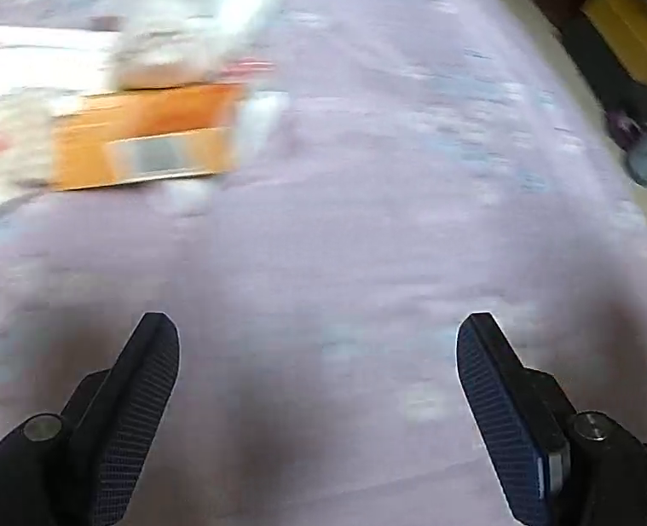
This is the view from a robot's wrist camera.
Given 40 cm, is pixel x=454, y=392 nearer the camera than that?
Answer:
yes
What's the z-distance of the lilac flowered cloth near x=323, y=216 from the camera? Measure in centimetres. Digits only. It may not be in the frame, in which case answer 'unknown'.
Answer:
29.5
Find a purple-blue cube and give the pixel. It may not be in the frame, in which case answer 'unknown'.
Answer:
unknown
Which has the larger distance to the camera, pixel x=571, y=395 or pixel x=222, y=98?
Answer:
pixel x=571, y=395
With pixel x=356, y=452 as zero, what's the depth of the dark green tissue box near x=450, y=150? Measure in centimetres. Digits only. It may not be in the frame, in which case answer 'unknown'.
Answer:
unknown
